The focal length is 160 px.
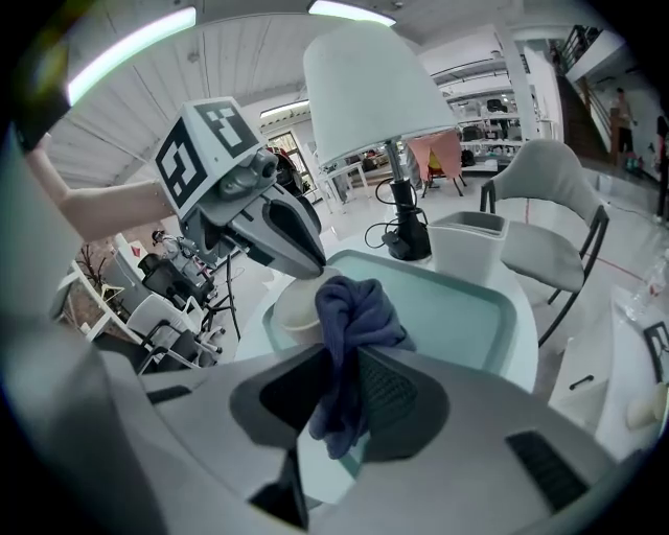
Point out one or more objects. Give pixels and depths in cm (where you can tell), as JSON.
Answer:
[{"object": "grey chair", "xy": [549, 175]}, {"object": "lamp shade", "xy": [382, 99]}, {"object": "mug", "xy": [295, 304]}, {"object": "dark blue cloth", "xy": [350, 308], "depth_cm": 11.5}]

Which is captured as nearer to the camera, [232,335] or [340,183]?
[232,335]

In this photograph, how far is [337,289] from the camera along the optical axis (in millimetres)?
121

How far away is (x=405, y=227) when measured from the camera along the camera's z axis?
268mm

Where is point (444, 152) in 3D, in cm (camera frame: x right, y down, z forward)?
(127.3, -136.1, 142.3)

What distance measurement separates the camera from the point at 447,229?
0.160 meters

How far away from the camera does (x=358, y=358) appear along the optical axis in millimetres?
98

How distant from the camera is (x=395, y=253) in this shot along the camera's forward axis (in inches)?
10.81

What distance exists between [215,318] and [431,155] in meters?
3.525

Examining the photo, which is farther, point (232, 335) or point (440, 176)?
point (440, 176)

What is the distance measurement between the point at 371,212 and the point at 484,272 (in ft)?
8.043

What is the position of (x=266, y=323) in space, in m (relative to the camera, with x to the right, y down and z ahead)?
(-0.140, 0.112, 0.283)

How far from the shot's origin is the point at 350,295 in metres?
0.120

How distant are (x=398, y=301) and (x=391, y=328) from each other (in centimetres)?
12.0

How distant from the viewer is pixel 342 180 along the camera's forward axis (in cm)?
331.5

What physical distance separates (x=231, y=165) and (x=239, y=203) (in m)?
0.036

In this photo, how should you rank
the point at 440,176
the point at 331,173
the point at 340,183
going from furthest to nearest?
the point at 340,183 > the point at 331,173 > the point at 440,176

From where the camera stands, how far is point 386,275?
0.899ft
